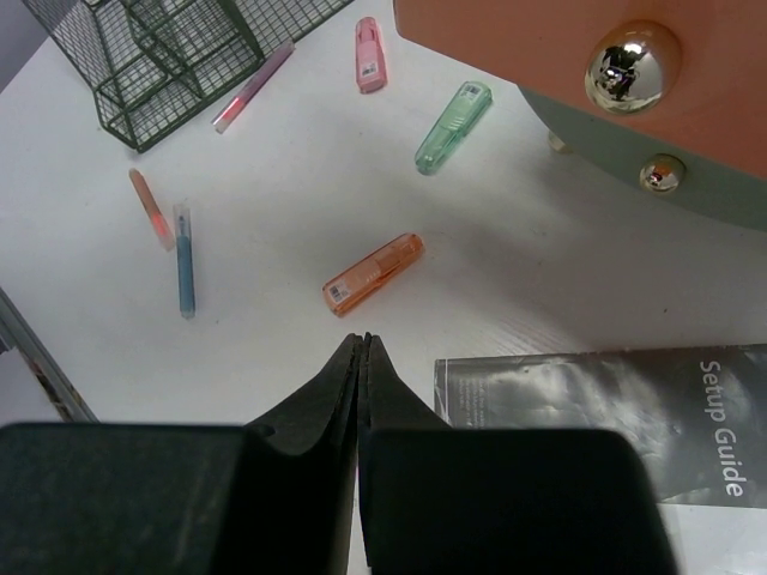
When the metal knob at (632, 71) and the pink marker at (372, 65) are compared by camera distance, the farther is the pink marker.
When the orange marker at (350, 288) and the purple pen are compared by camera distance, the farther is the purple pen.
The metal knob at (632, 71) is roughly 2.1 centimetres across.
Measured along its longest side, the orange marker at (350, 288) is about 8.6 centimetres.
